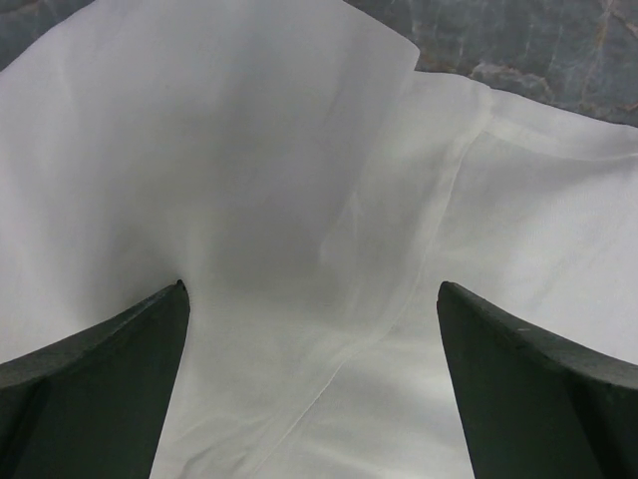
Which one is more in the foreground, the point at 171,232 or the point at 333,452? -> the point at 171,232
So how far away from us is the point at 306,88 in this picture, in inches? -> 5.7 inches
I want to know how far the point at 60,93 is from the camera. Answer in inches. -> 4.9 inches
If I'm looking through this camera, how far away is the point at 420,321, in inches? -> 6.8 inches
